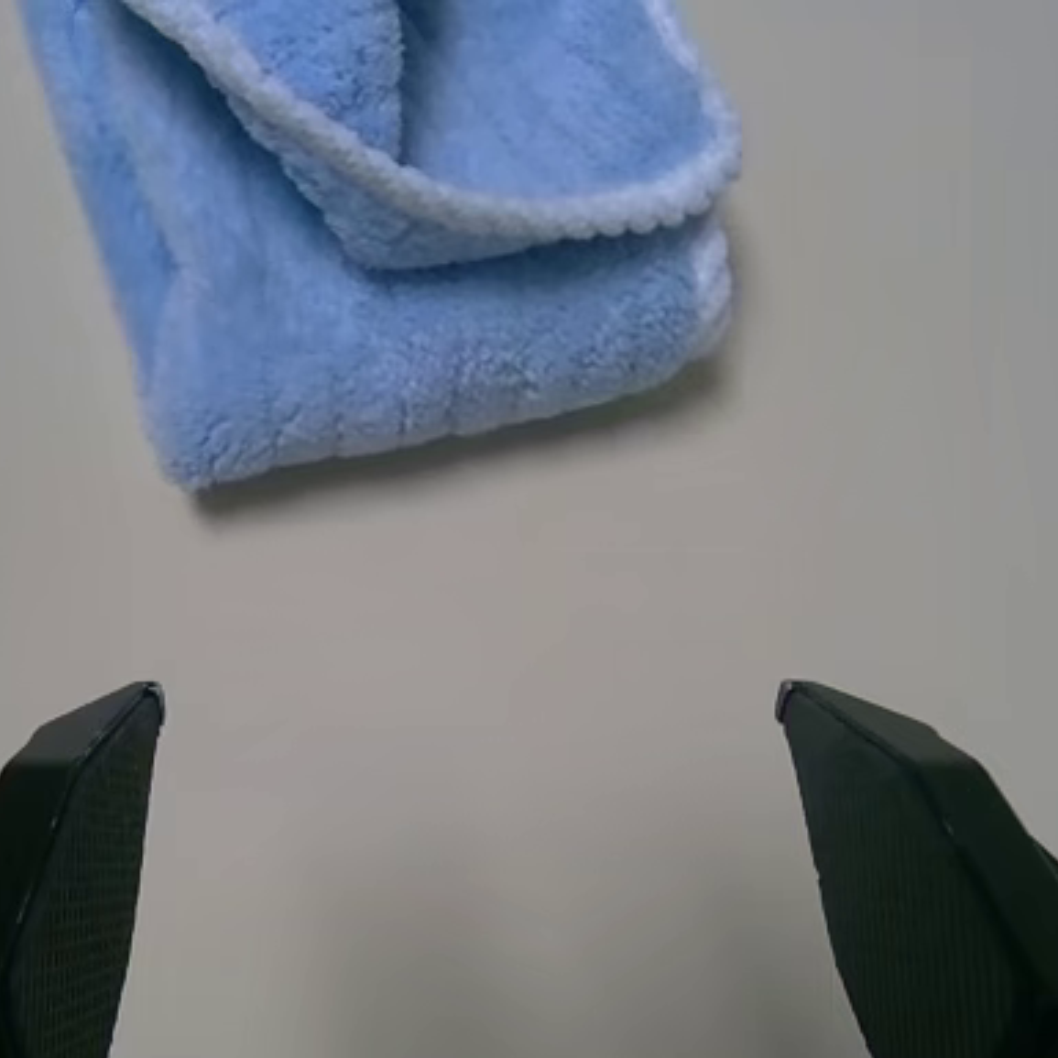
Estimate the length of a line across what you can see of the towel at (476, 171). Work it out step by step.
Actual size ≈ 13.7 cm
Edges: (99, 247), (735, 120)
Apparent size = √((735 − 99)² + (247 − 120)²) = 649 px
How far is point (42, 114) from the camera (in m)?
0.252
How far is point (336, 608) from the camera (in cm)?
23.1
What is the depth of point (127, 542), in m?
0.235
